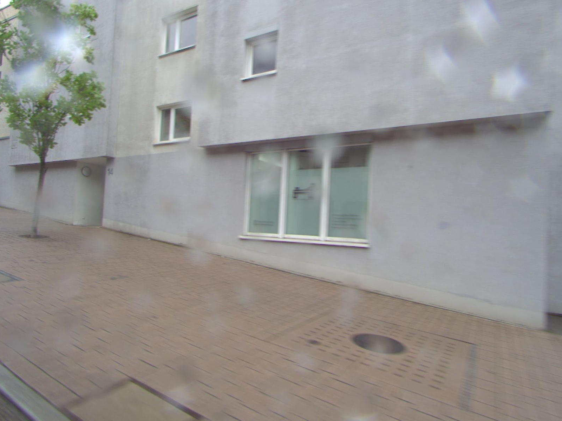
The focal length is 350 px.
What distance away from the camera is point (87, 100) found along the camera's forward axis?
9.92 metres

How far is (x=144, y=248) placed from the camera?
355 inches

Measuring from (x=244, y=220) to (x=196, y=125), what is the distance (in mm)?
3190

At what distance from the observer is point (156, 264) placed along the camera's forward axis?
290 inches

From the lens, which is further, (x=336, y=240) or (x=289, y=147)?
(x=289, y=147)

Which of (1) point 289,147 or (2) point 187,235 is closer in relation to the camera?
(1) point 289,147

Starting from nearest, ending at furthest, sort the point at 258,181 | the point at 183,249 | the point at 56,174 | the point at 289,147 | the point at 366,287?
the point at 366,287 < the point at 289,147 < the point at 258,181 < the point at 183,249 < the point at 56,174

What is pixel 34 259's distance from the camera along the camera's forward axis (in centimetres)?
670

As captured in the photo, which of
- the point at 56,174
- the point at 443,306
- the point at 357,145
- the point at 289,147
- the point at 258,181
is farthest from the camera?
the point at 56,174

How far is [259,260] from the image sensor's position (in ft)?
28.4

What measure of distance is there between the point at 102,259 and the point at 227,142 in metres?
3.97

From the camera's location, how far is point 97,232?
11.0 meters

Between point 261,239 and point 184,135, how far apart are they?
564 cm

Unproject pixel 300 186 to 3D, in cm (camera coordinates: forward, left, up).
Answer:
(839, -48, 55)

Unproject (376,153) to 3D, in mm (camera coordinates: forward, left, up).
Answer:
(7283, -2013, 1158)

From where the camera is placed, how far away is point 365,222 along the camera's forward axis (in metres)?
7.50

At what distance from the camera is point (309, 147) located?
26.9ft

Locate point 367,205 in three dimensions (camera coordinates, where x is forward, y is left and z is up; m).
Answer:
(7.53, -1.89, 0.10)

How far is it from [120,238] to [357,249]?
6946 millimetres

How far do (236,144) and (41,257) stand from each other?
16.0 ft

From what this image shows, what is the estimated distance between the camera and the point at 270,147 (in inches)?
341

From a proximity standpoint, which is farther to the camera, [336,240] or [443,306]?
[336,240]

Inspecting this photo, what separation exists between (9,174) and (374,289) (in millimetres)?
17385
